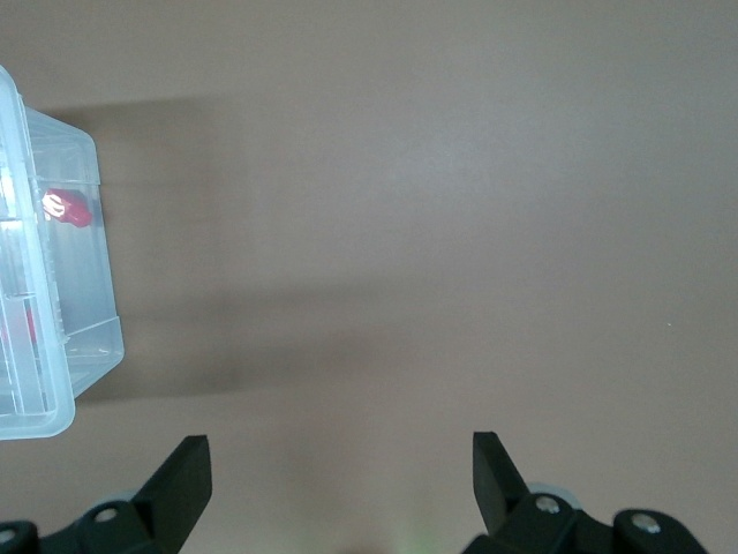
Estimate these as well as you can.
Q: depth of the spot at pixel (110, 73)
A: Close to 60.2 cm.
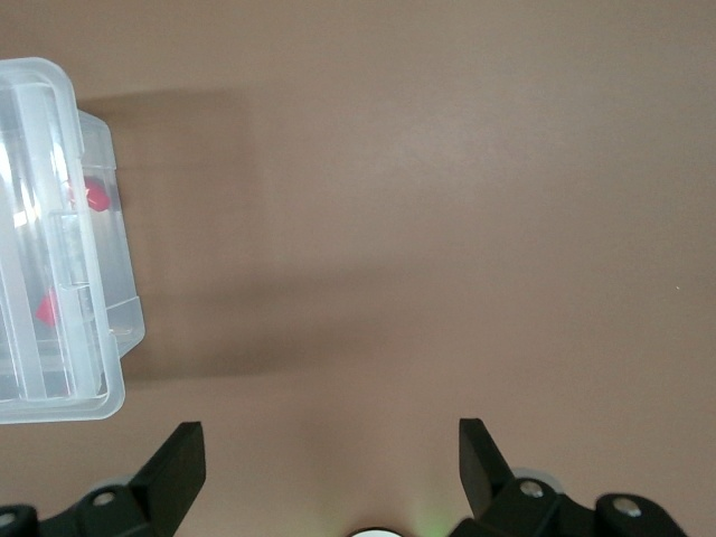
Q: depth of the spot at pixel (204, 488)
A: Close to 70.8 cm.
